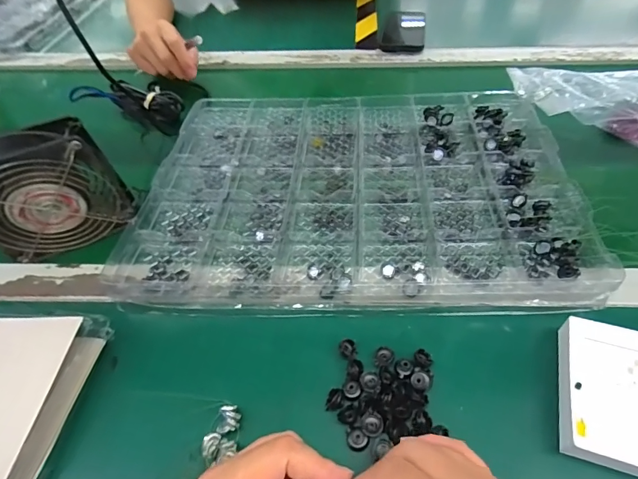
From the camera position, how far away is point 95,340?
33.5 cm

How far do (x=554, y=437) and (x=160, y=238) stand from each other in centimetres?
38.3

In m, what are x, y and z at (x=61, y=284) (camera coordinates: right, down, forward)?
(-0.248, 0.044, 0.406)

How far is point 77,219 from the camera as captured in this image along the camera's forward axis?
1.380ft

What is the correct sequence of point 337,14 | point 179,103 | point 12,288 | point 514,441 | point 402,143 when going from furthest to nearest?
point 337,14
point 179,103
point 402,143
point 12,288
point 514,441

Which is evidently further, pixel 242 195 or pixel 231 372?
pixel 242 195

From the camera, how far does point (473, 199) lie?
1.302 ft

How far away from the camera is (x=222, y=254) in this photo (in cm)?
37.9

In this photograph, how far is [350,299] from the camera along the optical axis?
34.6cm

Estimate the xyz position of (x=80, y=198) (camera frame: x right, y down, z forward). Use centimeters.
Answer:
(-23.1, -4.0, 40.7)

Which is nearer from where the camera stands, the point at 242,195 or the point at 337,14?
the point at 242,195

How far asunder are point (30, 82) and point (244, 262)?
706 millimetres

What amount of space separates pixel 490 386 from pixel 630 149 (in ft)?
1.318

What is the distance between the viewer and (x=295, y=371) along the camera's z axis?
32.7cm

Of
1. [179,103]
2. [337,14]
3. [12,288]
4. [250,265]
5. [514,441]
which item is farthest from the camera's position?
[337,14]

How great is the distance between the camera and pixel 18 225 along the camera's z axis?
0.398 metres

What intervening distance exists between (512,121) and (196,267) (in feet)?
1.356

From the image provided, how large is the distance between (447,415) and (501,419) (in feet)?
0.131

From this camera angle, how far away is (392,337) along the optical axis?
326mm

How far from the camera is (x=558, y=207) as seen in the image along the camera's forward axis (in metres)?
0.372

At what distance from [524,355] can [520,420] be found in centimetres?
5.2

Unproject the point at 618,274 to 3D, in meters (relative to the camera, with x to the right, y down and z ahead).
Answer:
(0.252, 0.029, 0.300)

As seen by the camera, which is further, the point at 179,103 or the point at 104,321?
the point at 179,103
